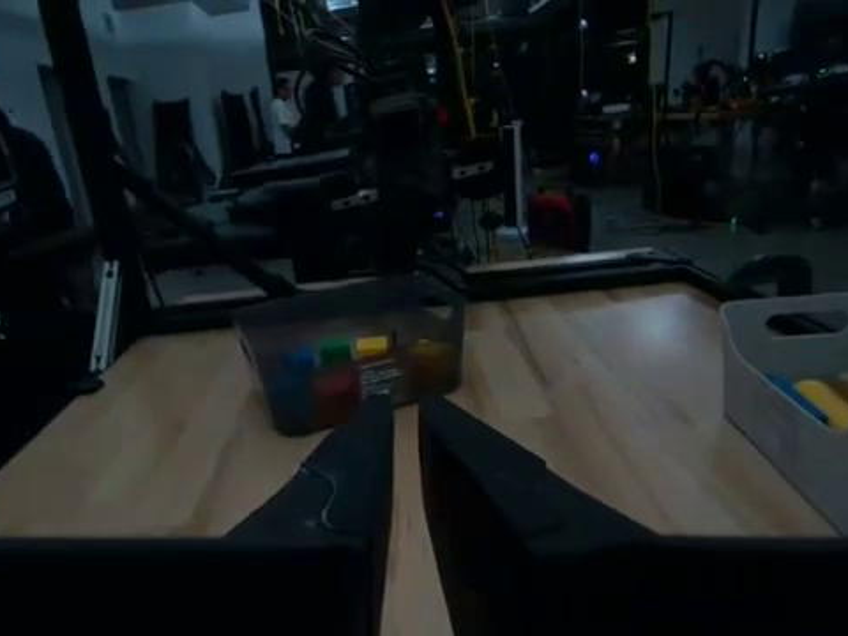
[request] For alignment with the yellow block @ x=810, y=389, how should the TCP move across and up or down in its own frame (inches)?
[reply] You'd move 11.8 inches right and 4.9 inches down.
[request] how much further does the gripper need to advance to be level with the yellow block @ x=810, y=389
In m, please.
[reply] The yellow block @ x=810, y=389: 0.251 metres.
